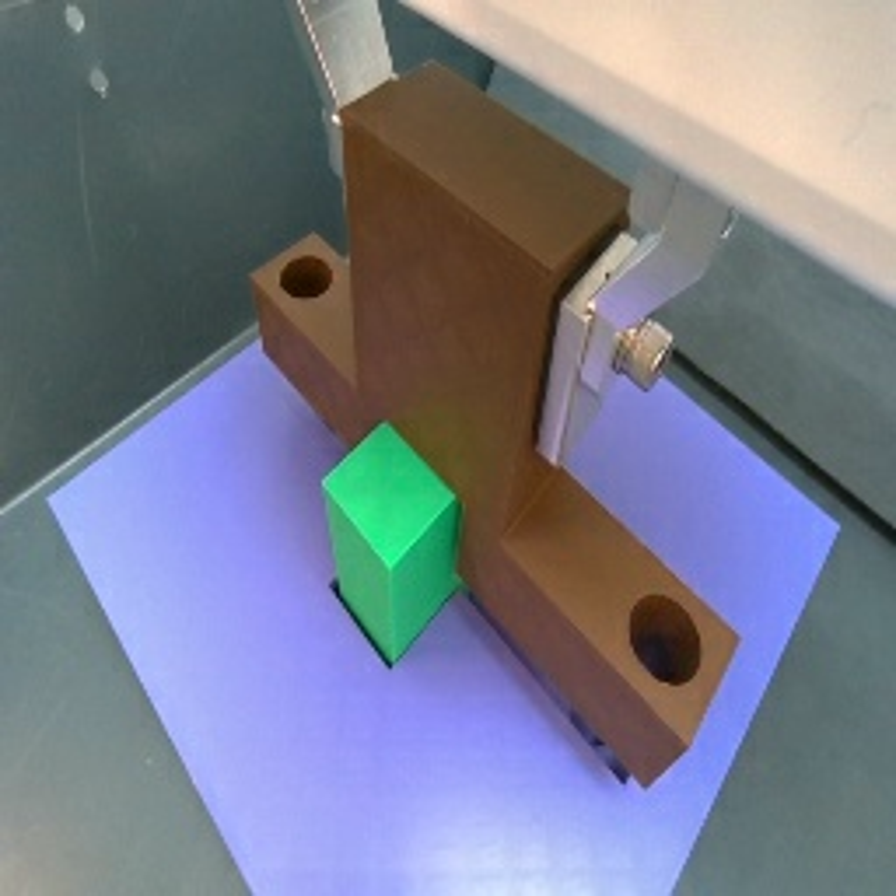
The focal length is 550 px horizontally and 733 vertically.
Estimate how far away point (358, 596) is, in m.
0.18
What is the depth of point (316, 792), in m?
0.17
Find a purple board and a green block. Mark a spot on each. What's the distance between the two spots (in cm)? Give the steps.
Purple board: pixel (211, 666), depth ≈ 18.5 cm
Green block: pixel (393, 526), depth ≈ 15.4 cm
Offset in the image plane ≈ 7.6 cm
Depth offset = 18.5 − 15.4 = 3.1 cm
Straight-line distance = √(offset in the image plane² + depth offset²) = √(7.6² + 3.1²) = 8.2 cm
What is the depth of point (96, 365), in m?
0.28
